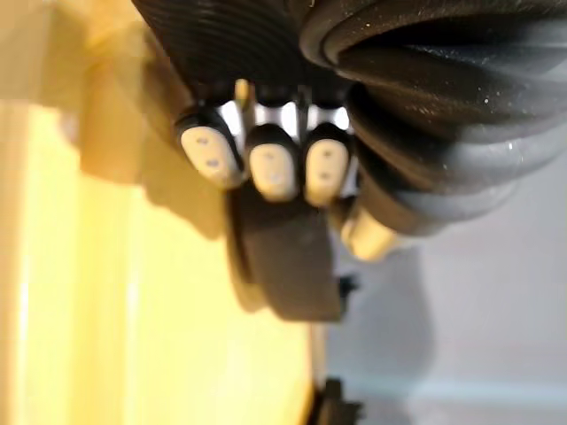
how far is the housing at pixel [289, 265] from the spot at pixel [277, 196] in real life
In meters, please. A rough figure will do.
0.04 meters.

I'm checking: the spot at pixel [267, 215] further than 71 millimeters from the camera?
Yes.

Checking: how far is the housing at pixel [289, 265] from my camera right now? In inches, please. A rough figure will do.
5 inches.

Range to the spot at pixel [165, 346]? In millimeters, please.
103 millimeters.

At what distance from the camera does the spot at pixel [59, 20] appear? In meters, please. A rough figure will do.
0.07 meters.

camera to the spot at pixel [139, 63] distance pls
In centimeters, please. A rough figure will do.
9 centimeters.

